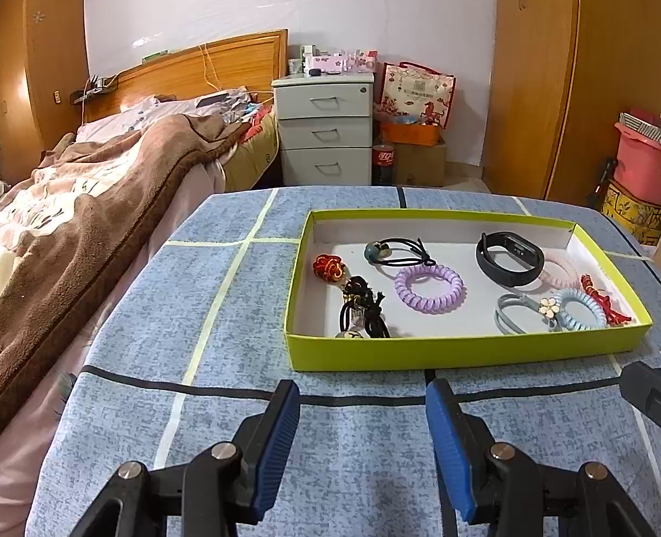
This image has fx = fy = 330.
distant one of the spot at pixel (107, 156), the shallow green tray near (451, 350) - The spot at pixel (107, 156)
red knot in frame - True
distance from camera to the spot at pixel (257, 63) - 141.6 cm
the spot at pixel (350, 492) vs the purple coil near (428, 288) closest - The spot at pixel (350, 492)
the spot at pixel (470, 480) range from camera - 6.1 cm
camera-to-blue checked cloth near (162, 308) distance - 24.8 cm
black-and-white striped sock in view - False
